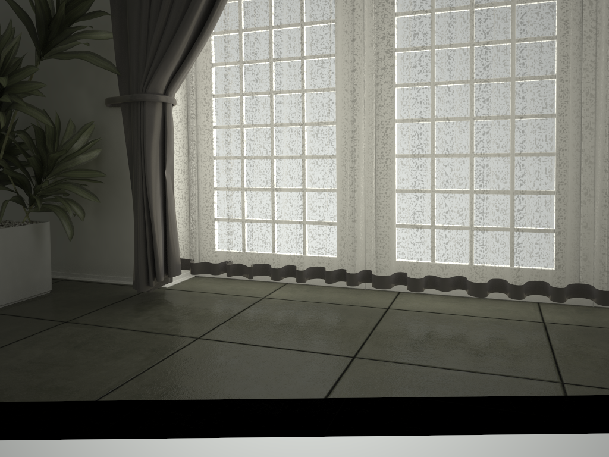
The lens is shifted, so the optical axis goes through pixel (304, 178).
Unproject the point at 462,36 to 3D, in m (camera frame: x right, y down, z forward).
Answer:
(0.65, -0.58, 2.15)

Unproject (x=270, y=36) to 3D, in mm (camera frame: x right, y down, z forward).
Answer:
(-152, -645, 2374)

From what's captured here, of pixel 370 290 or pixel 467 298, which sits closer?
pixel 467 298

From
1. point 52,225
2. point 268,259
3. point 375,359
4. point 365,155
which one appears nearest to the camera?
point 375,359

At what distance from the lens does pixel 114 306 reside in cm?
234

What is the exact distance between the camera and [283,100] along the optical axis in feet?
7.74

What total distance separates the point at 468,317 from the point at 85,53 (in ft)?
6.81

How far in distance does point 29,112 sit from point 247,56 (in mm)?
994

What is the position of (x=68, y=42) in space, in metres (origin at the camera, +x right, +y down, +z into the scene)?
(-1.12, -0.64, 2.48)

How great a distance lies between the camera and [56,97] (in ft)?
9.53

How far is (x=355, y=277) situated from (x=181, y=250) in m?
0.93

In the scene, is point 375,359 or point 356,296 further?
point 356,296

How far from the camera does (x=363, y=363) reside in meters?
1.67

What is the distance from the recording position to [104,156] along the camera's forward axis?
281cm

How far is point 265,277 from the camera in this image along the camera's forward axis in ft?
9.13

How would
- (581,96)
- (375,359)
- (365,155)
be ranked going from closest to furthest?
(375,359) < (581,96) < (365,155)

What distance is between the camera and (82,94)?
2842mm

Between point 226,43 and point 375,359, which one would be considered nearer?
point 375,359

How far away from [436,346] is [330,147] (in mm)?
923

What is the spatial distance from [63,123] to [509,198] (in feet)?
7.61

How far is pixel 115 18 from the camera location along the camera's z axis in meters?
2.51

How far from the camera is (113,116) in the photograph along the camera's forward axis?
9.11ft

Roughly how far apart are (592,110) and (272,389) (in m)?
1.55
